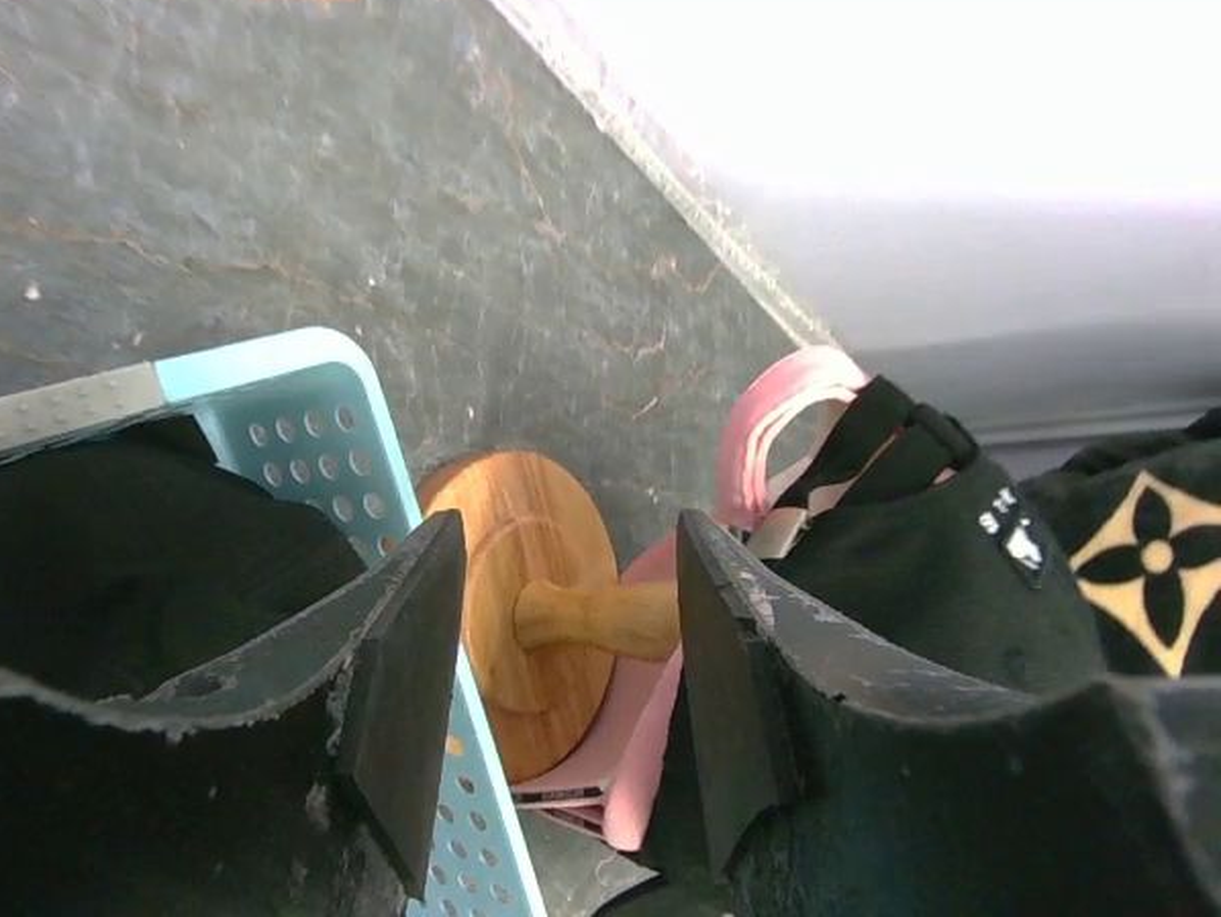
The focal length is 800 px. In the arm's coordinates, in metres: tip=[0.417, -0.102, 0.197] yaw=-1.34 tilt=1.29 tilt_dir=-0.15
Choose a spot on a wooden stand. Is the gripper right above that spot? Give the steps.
Wooden stand: at (548, 609)
Going straight down, the gripper lands at: (317, 548)
Error right in the image ≈ 0.163 m
Error up in the image ≈ -0.016 m
Image right, in the arm's axes = (cos(yaw), sin(yaw)) = (cos(-1.34), sin(-1.34)) = (0.229, -0.973)
Image up, in the arm's axes = (-sin(yaw), cos(yaw)) = (0.973, 0.229)
Move = error right × image right + error up × image up = 0.163 × (0.229, -0.973) + (-0.016) × (0.973, 0.229) = (0.022, -0.162) m
New position = tip + move = (0.417, -0.102) + (0.022, -0.162) = (0.439, -0.264) m
Distance to move = √(0.022² + (-0.162)²) = 0.163 m
Lined up (within 0.02 m)? 0.163 ≥ 0.02, so no
